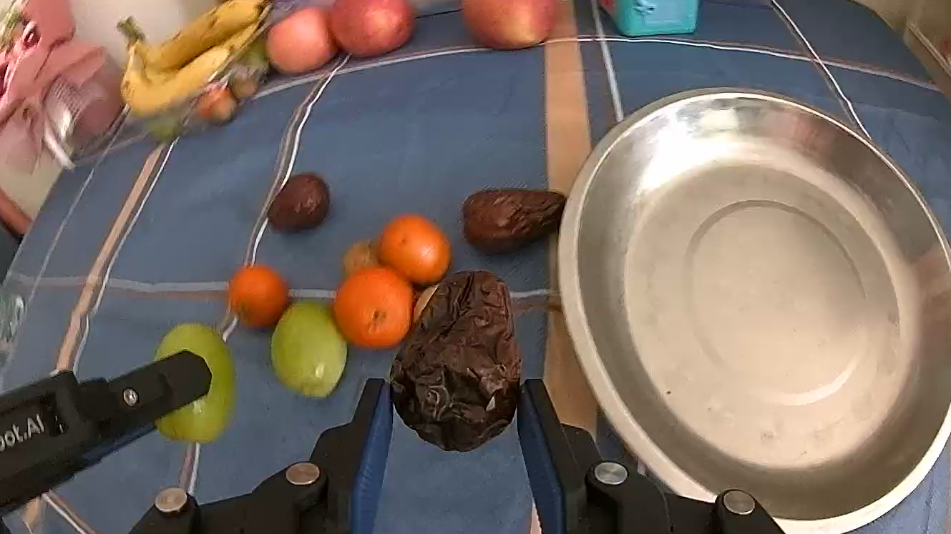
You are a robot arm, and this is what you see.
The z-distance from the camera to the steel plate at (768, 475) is 137 mm.
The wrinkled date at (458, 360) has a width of 33 mm.
